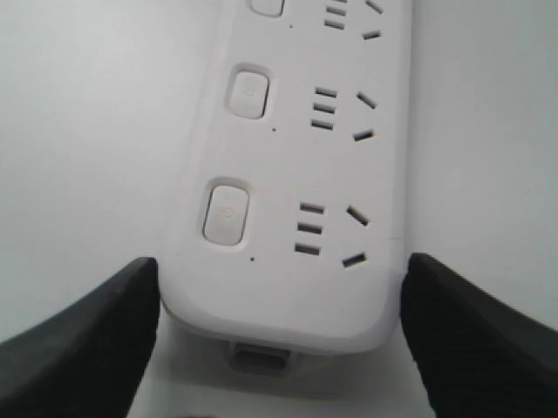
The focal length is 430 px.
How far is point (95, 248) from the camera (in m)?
0.145
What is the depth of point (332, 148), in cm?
13.7
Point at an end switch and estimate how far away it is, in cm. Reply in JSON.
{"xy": [226, 213], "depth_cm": 12.3}
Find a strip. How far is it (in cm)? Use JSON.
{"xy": [296, 173], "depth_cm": 13.2}
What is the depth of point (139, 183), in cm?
15.6
